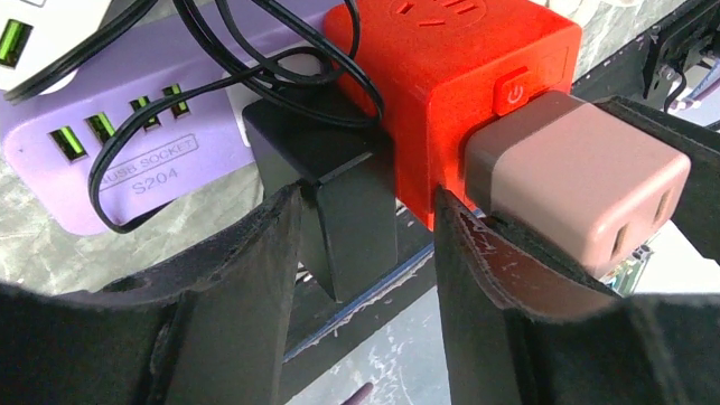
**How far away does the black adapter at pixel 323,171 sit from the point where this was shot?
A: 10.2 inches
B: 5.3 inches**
B: 5.3 inches

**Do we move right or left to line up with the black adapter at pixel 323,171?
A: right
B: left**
B: left

